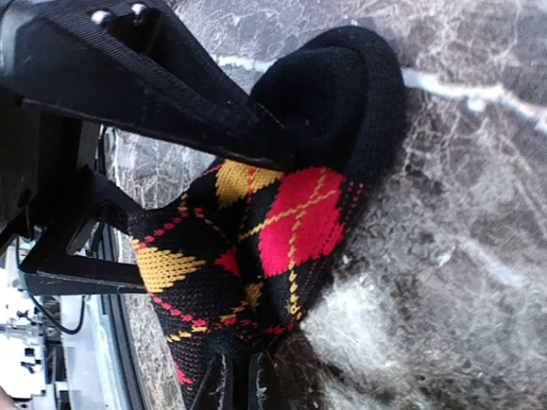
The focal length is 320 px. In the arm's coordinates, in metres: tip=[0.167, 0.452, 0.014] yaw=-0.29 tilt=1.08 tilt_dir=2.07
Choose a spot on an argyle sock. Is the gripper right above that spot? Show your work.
Argyle sock: pixel (234, 258)
Going straight down, the gripper lands at: (270, 362)
Offset right in the image ≈ -0.005 m
Offset up in the image ≈ 0.036 m
Image right, in the arm's axes = (cos(yaw), sin(yaw)) = (cos(-0.29), sin(-0.29)) = (0.958, -0.286)
Image up, in the arm's axes = (-sin(yaw), cos(yaw)) = (0.286, 0.958)
Move = offset right · image right + offset up · image up = -0.005 · (0.958, -0.286) + 0.036 · (0.286, 0.958) = (0.006, 0.036) m
Target = tip + move = (0.167, 0.452) + (0.006, 0.036) = (0.173, 0.488) m
Distance to move = √(0.006² + 0.036²) = 0.036 m
Lined up (within 0.02 m)? 0.036 ≥ 0.02, so no
